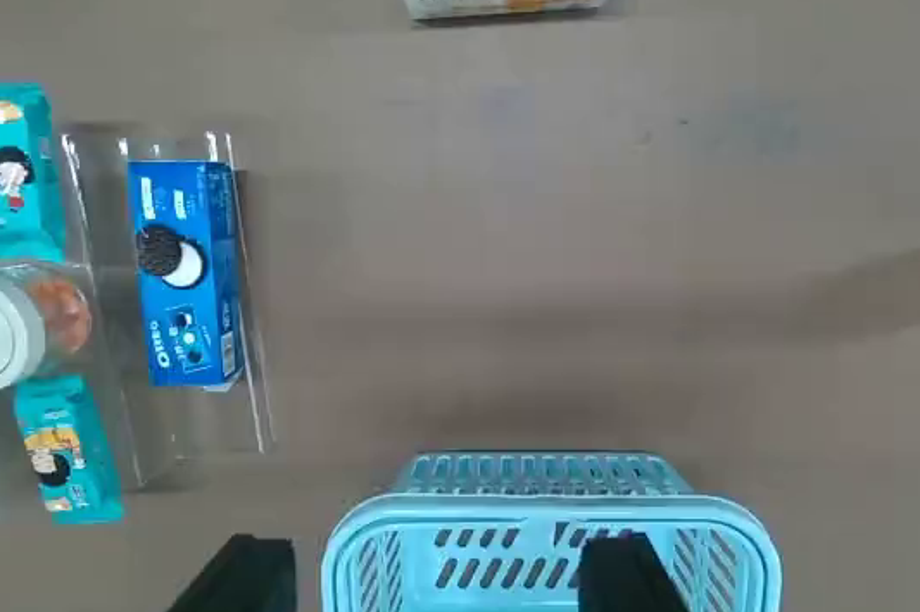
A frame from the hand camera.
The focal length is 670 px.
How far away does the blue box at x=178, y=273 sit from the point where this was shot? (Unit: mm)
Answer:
515 millimetres
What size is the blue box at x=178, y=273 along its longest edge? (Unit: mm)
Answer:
174 millimetres
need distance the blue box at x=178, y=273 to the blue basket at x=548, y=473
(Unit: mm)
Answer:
342 millimetres
